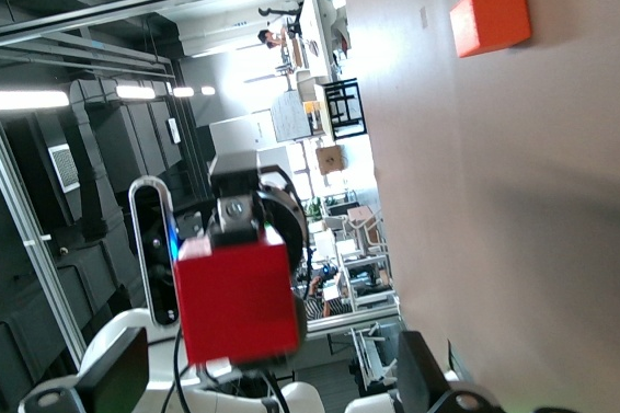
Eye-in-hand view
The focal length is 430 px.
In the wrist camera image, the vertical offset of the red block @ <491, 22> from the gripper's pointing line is 178 mm up.
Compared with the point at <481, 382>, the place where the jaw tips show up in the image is higher.
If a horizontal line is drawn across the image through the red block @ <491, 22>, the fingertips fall below it.
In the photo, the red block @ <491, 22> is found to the right of the gripper.
